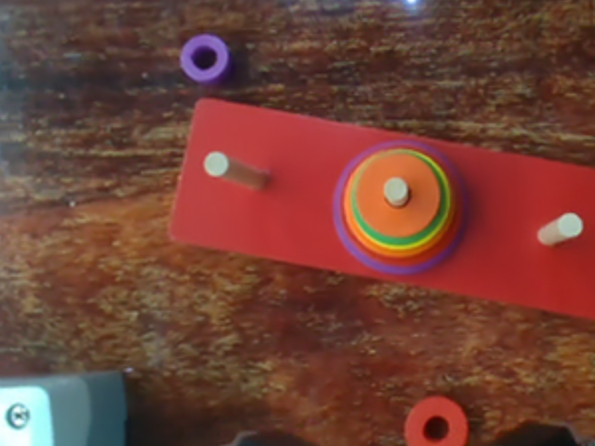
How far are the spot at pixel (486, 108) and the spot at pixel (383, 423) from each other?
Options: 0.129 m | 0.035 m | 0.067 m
0.129 m
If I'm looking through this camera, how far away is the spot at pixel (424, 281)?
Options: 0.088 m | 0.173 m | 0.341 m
0.341 m
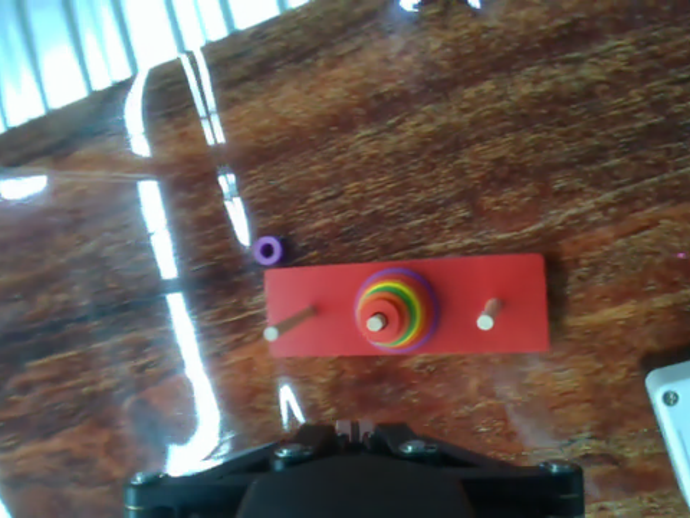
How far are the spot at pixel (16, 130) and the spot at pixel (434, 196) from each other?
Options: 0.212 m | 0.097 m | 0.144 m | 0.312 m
0.312 m
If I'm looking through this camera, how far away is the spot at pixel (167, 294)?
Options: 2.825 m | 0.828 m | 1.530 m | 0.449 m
0.449 m
